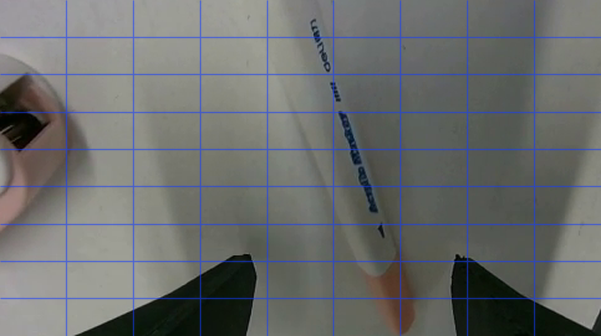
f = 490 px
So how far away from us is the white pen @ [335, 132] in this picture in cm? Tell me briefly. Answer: The camera is separated from the white pen @ [335, 132] by 13.0 cm.
